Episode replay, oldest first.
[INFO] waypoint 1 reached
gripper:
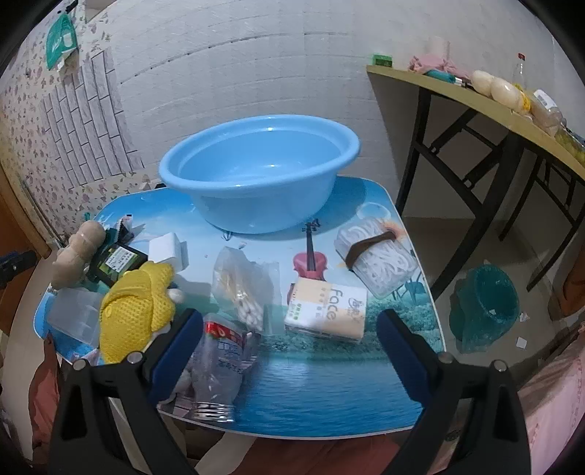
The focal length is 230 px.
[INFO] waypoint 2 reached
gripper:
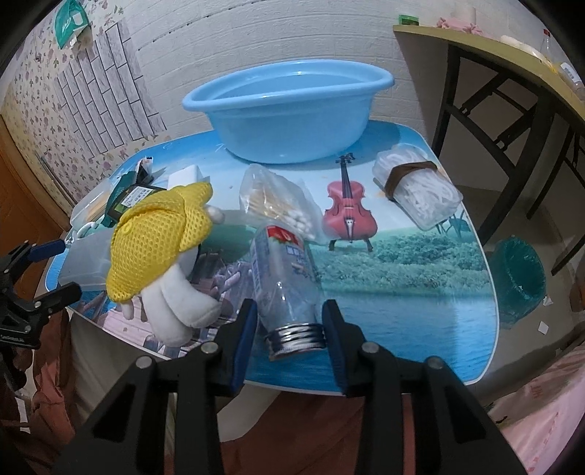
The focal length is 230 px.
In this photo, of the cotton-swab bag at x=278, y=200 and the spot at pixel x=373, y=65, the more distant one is the spot at pixel x=373, y=65.
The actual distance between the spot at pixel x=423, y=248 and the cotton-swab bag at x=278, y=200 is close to 0.118 meters.
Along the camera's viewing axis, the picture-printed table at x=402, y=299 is 0.133 meters out.
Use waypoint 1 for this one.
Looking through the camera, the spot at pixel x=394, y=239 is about 0.213 meters away.
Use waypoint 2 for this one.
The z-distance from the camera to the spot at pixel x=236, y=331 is 0.088 meters.
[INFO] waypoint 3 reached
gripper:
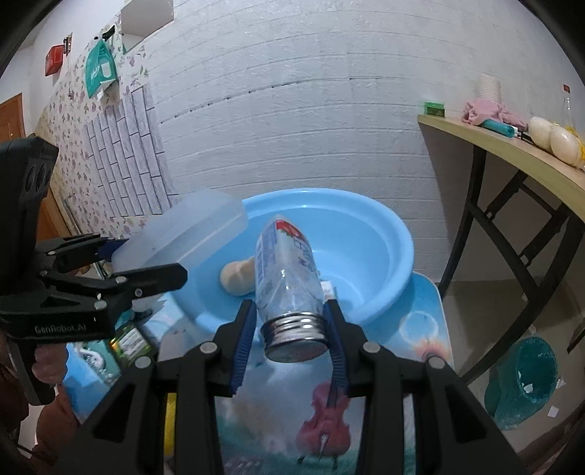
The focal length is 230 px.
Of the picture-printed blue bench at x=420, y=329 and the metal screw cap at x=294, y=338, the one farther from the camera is the picture-printed blue bench.
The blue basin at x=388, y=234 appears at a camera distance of 0.231 meters.
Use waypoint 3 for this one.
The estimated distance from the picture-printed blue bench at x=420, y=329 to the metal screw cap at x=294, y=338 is 0.191 meters.
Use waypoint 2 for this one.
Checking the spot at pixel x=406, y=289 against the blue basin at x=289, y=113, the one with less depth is the spot at pixel x=406, y=289.
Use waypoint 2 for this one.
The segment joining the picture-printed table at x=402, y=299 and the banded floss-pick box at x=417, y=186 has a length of 0.097 meters.
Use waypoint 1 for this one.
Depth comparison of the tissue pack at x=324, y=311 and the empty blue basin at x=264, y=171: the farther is the empty blue basin.
